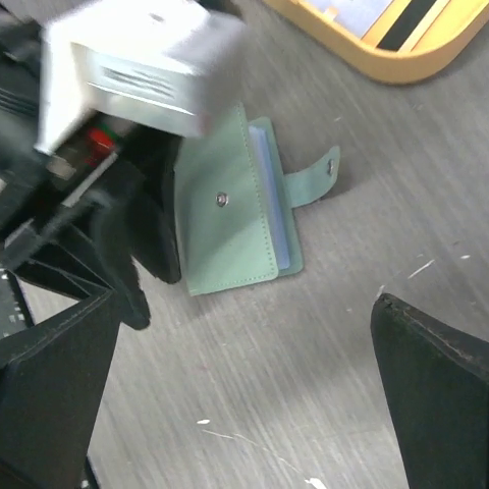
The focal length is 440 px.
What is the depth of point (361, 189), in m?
0.271
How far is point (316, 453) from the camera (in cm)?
27.0
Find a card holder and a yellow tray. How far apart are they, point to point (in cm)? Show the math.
Card holder: pixel (226, 219), depth ≈ 25.6 cm
Yellow tray: pixel (410, 73), depth ≈ 24.5 cm
Gap across the image ≈ 13.1 cm
Depth gap = 25.6 - 24.5 = 1.1 cm
Straight-line distance = sqrt(gap across the image^2 + depth gap^2) = sqrt(13.1^2 + 1.1^2) = 13.1 cm
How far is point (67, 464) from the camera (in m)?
0.108
